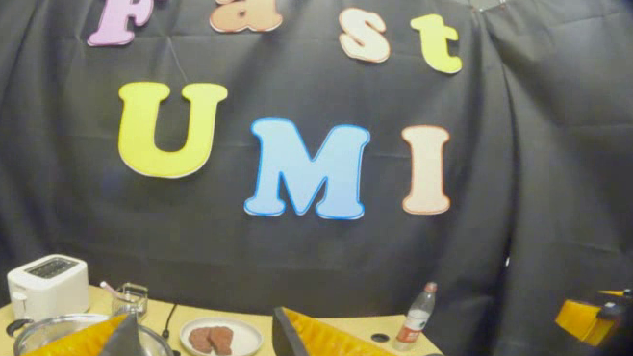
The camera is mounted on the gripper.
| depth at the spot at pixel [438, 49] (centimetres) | 112 |
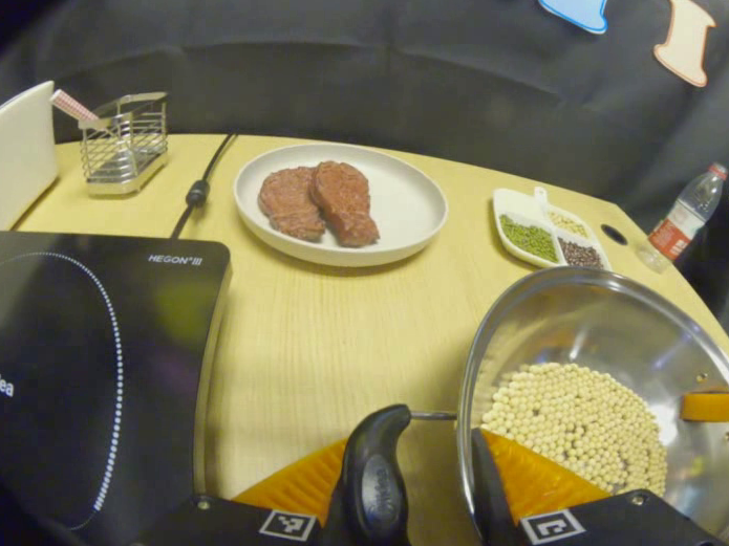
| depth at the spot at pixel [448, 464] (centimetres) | 17 |
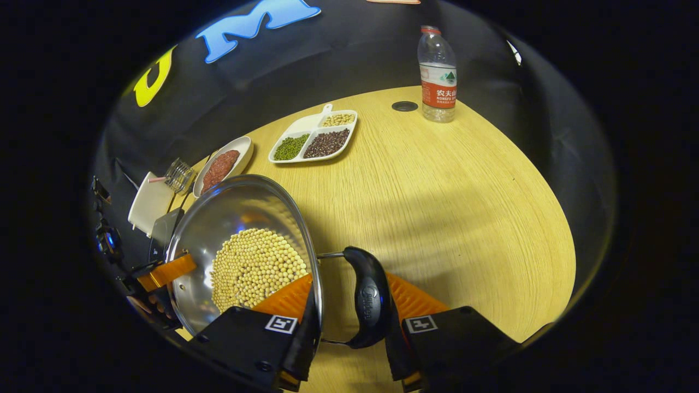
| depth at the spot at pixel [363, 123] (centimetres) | 30 |
